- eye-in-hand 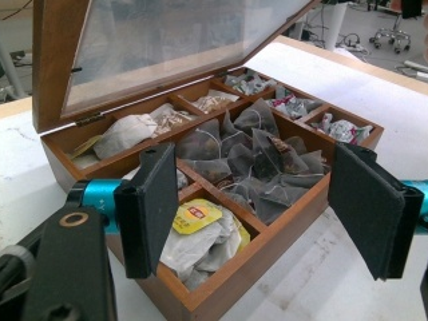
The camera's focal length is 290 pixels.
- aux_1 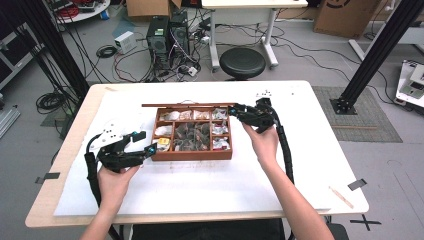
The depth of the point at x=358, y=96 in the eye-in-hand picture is 0.455 meters.
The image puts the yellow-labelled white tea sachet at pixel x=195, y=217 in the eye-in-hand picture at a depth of 0.187 meters.
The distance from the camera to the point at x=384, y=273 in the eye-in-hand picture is 0.077 meters.
